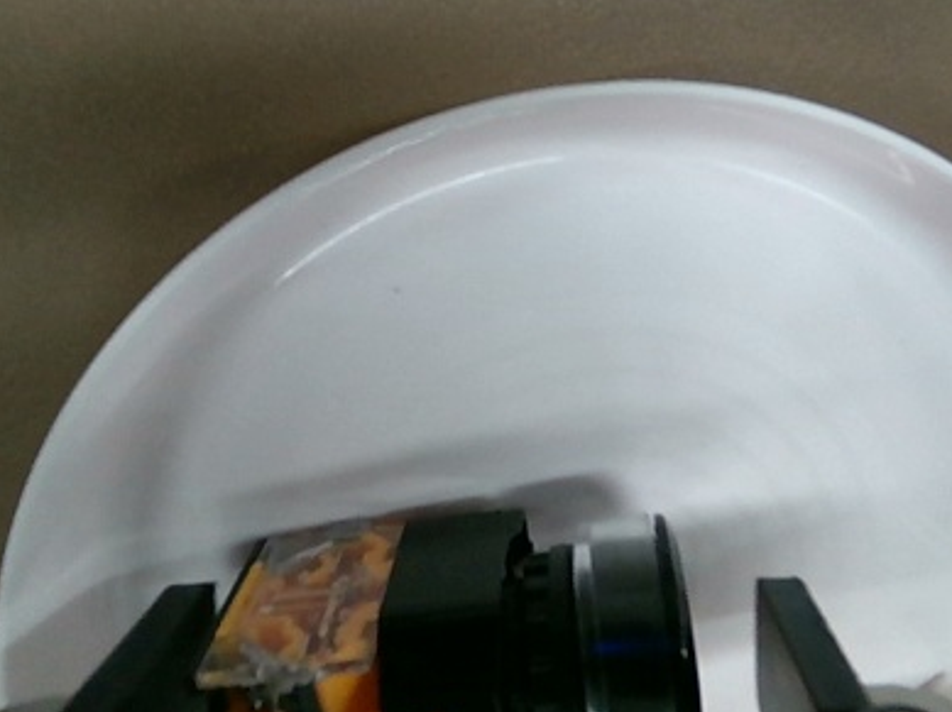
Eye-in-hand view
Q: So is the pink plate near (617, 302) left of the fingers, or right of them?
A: right
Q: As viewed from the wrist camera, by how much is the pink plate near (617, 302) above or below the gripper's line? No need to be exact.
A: 5 centimetres up
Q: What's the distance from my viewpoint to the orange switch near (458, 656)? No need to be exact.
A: approximately 12 centimetres
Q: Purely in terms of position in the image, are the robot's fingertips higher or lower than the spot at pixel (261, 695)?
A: higher
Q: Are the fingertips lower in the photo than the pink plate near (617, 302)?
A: yes
